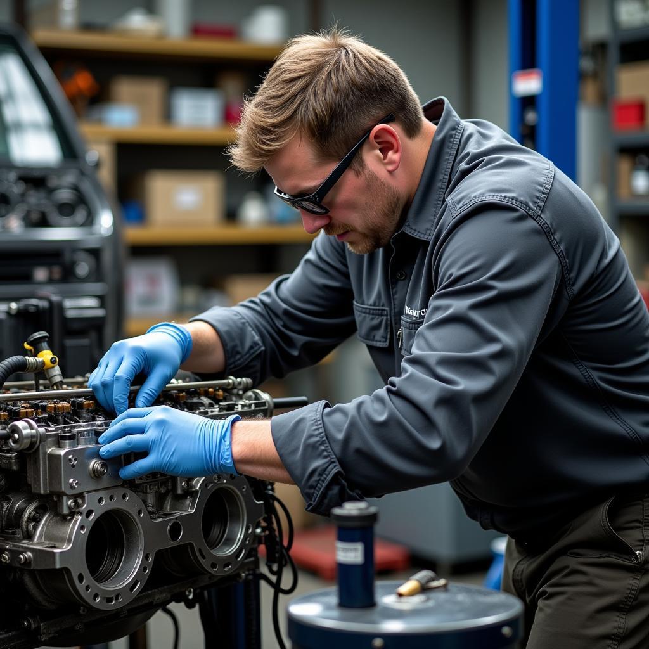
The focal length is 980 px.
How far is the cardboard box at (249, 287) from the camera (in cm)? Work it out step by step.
Opposite edges: (225, 293), (274, 274)
Real size ≈ 26.2 cm
Size in the image = √((274 - 225)² + (293 - 274)²) = 53 px
Depth = focal length × real size / size in the image = 980 × 26.2 / 53 = 484.5 cm
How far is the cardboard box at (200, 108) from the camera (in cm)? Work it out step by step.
Opposite edges: (170, 107), (224, 107)
Real size ≈ 27.3 cm
Size in the image = 224 - 170 = 54 px
Depth = focal length × real size / size in the image = 980 × 27.3 / 54 = 495.4 cm
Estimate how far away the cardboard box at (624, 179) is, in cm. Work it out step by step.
Opposite edges: (623, 153), (623, 200)
Real size ≈ 23.9 cm
Size in the image = 200 - 153 = 47 px
Depth = focal length × real size / size in the image = 980 × 23.9 / 47 = 498.3 cm
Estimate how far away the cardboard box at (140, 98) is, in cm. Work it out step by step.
Opposite edges: (109, 99), (166, 99)
Real size ≈ 27.6 cm
Size in the image = 166 - 109 = 57 px
Depth = focal length × real size / size in the image = 980 × 27.6 / 57 = 474.5 cm
